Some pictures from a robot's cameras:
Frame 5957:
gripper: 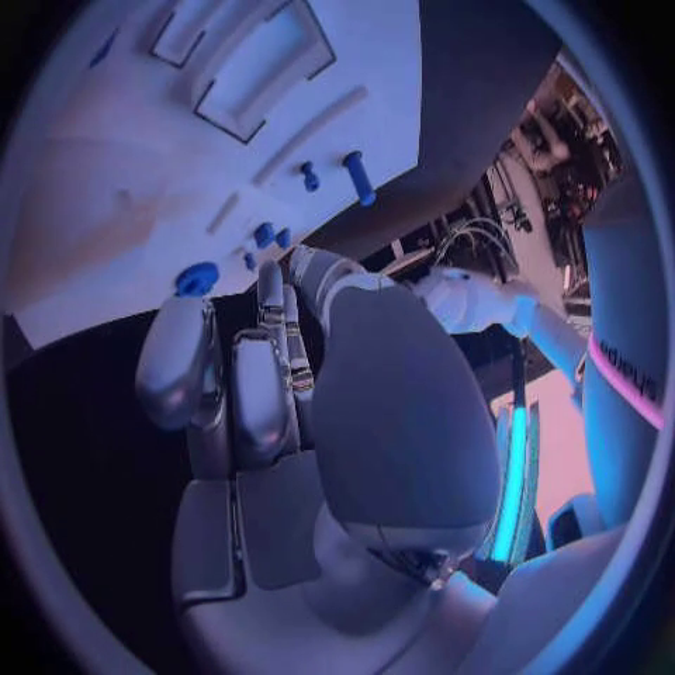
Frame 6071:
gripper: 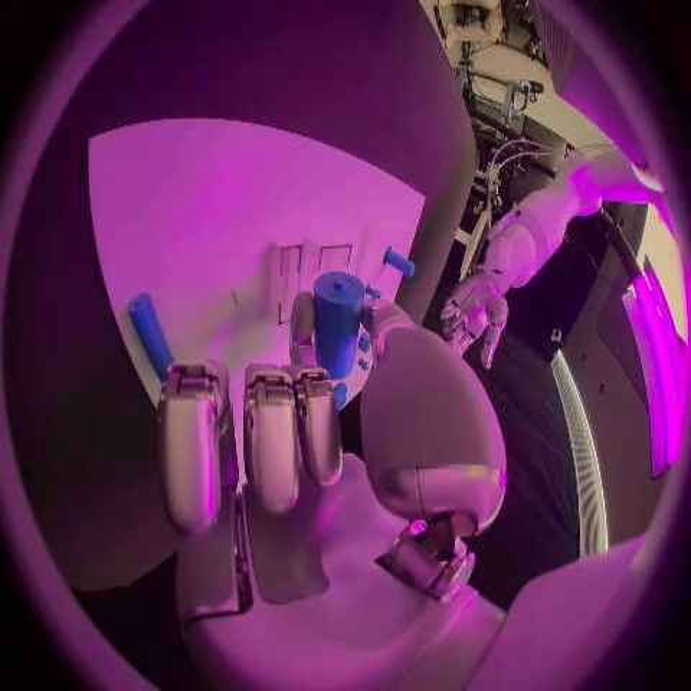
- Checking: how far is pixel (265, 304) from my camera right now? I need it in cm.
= 14.9
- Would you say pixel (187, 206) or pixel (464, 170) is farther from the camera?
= pixel (464, 170)
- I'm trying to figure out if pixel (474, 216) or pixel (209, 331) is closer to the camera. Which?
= pixel (209, 331)
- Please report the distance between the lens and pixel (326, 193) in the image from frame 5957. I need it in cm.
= 20.2
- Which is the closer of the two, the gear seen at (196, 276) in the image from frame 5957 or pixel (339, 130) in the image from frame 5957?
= pixel (339, 130) in the image from frame 5957
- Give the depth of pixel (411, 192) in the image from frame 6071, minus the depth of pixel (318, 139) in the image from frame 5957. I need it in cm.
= 11.3
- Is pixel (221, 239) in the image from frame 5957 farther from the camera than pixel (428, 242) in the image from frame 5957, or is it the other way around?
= pixel (428, 242) in the image from frame 5957
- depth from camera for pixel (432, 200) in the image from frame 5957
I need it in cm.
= 37.5
